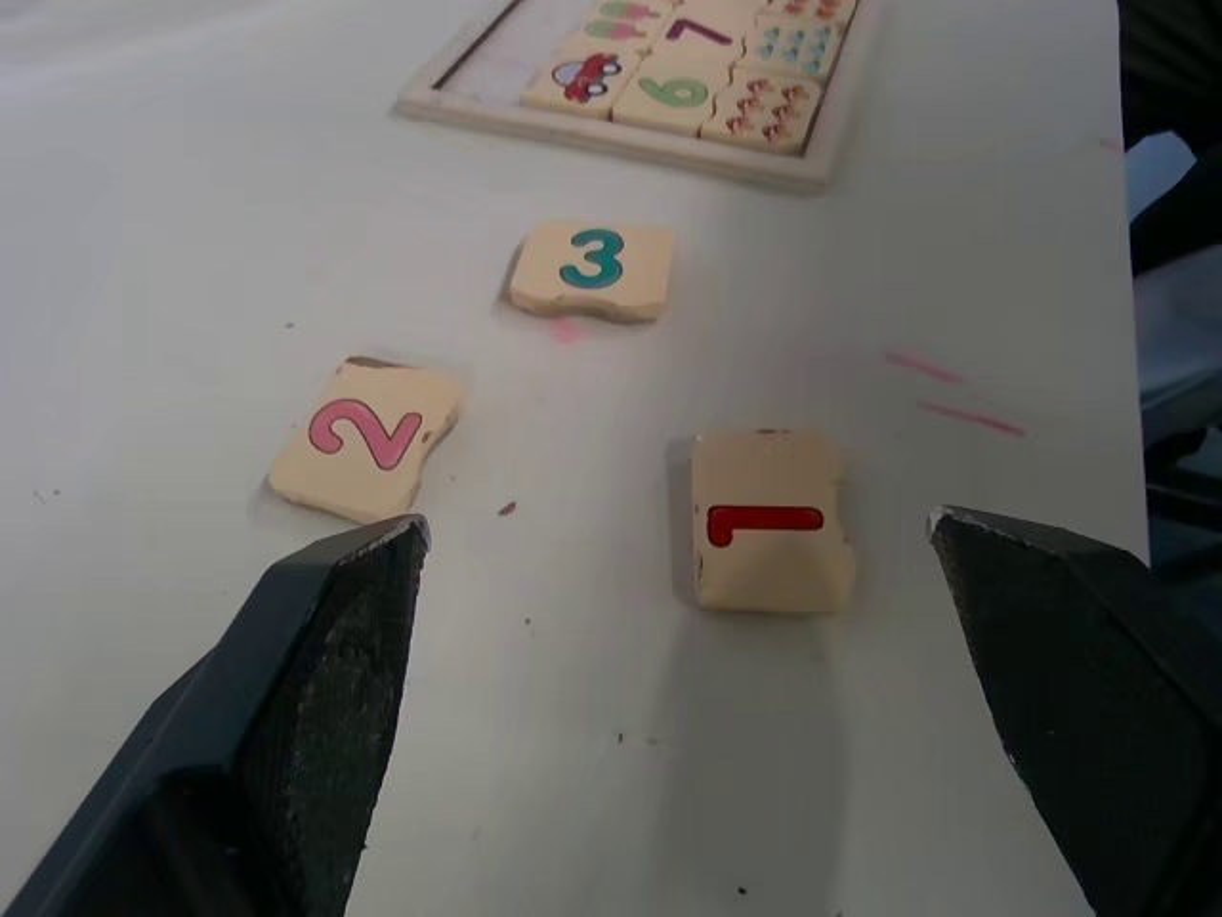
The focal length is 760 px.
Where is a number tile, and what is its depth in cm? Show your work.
Pixel: (587, 268)
Edge pixels: (518, 263), (668, 277)
Span in pixels = √((668 - 518)² + (277 - 263)²) = 151 px
Actual span ≈ 3.5 cm
Distance = focal length · actual span / span in pixels = 760 · 3.5 / 151 = 17.6 cm
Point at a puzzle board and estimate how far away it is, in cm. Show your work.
Pixel: (520, 65)
Edge pixels: (400, 96), (856, 96)
Span in pixels = 856 - 400 = 456 px
Actual span ≈ 13.5 cm
Distance = focal length · actual span / span in pixels = 760 · 13.5 / 456 = 22.5 cm
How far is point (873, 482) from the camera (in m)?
0.144
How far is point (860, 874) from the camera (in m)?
0.105
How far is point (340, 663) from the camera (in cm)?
7.2
